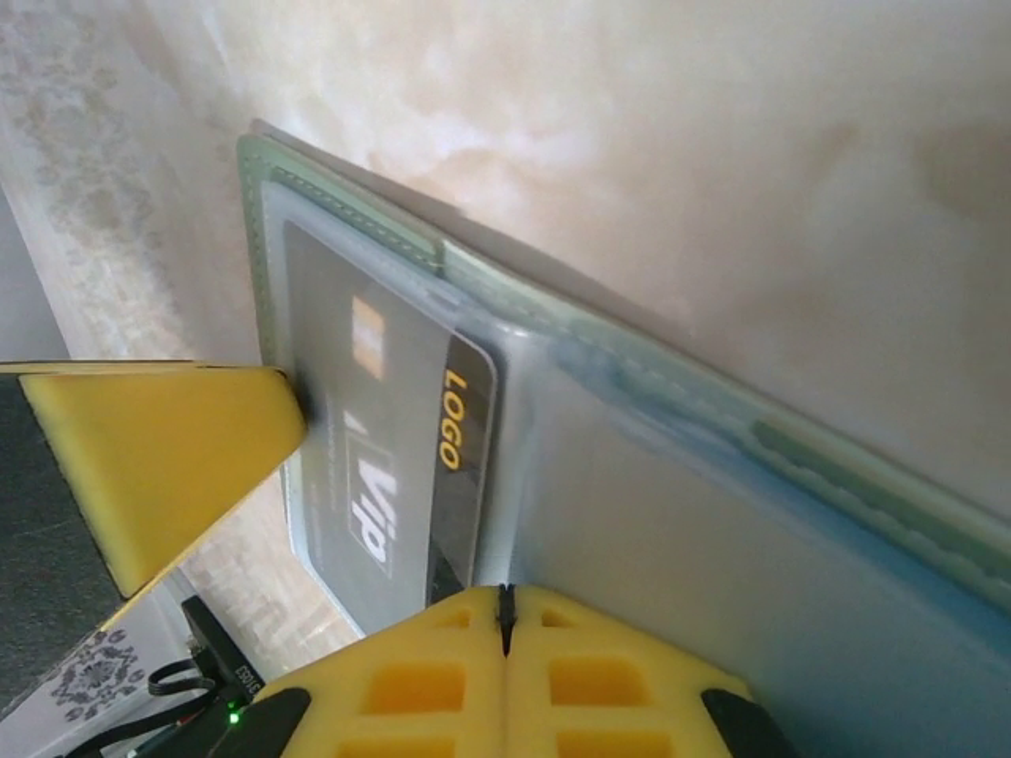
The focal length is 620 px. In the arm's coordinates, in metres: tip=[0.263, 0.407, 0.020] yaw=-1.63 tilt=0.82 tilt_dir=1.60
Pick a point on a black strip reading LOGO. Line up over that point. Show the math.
Black strip reading LOGO: pixel (455, 424)
Spot straight below the gripper: (536, 599)
Offset right in the image ≈ -0.016 m
Offset up in the image ≈ 0.026 m
Image right, in the arm's axes = (cos(yaw), sin(yaw)) = (cos(-1.63), sin(-1.63)) = (-0.059, -0.998)
Image up, in the arm's axes = (-sin(yaw), cos(yaw)) = (0.998, -0.059)
Move = offset right × image right + offset up × image up = -0.016 × (-0.059, -0.998) + 0.026 × (0.998, -0.059) = (0.027, 0.014) m
Target = tip + move = (0.263, 0.407) + (0.027, 0.014) = (0.290, 0.421) m
Distance to move = √(0.027² + 0.014²) = 0.030 m
Already lined up (within 0.02 m)? 0.030 ≥ 0.02, so no
